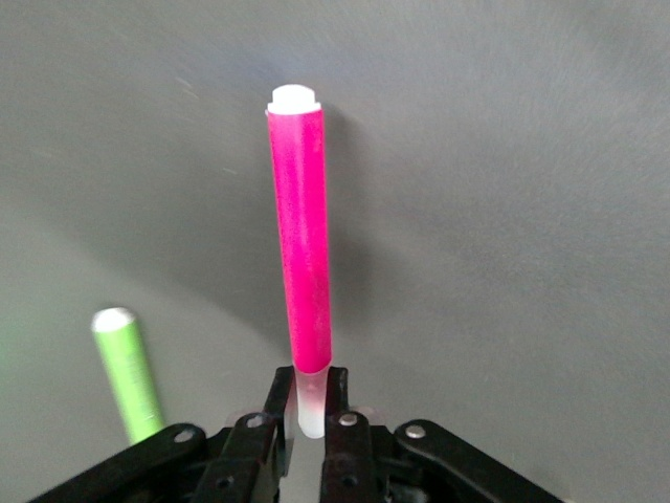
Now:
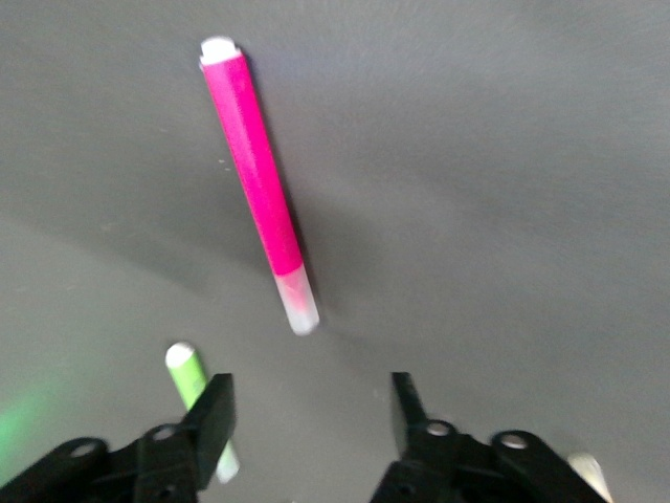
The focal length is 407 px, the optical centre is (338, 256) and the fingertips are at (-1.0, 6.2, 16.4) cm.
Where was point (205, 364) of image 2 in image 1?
[145, 336]
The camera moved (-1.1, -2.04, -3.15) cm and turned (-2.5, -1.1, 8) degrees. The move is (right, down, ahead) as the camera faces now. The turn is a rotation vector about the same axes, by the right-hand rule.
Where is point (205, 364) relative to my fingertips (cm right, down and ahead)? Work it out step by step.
In image 1: (145, 336)
Lens distortion: small
Without the rotation = (145, 336) rotated by (2.5, 1.1, -8) degrees = (168, 342)
Parallax in x = 168 - 205 = -37 px
Pixels from centre = 168 - 338 = -170 px
Depth = (focal length * move right - pixels from centre * move ahead) / parallax = (407 * (-1.1) - (-170) * (-3.15)) / (-37) = (-447.7 - 535.5) / (-37) = -983.2 / (-37) = 26.6 cm
Right of the camera = (x - centre x) * depth / focal length = (205 - 338) * 26.6 / 407 = -8.7 cm
Down from the camera = (y - centre y) * depth / focal length = (364 - 256) * 26.6 / 407 = 7.1 cm
From the fingertips = (right, down, depth) - fingertips = (-8.7, 7.1, 26.6) - (-1.0, 6.2, 16.4) = (-7.7, 0.9, 10.2) cm
Between the fingers? no
